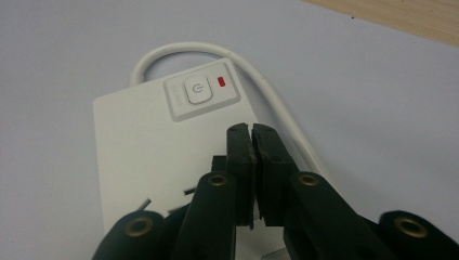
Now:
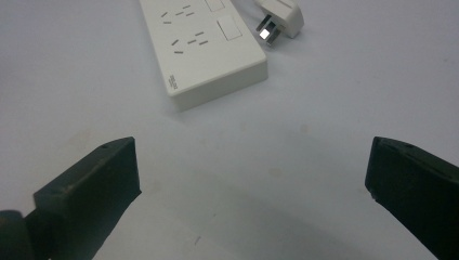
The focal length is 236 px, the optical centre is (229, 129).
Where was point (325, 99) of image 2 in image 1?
out of view
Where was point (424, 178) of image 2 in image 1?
on the gripper
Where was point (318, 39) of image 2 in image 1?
out of view
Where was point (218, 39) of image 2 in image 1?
out of view
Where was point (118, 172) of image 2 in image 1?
on the gripper
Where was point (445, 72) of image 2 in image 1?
out of view
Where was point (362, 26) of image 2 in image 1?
out of view
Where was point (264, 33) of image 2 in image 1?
out of view
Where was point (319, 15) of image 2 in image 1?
out of view
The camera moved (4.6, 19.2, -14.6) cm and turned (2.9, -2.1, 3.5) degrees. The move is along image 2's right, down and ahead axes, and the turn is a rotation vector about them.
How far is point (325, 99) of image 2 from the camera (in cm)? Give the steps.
In image 1: out of view, so can't triangulate
Depth by eye: about 19.3 cm
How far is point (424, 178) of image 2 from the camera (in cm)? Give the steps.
In image 1: it moves with the camera, so can't triangulate
Depth by eye: about 6.9 cm
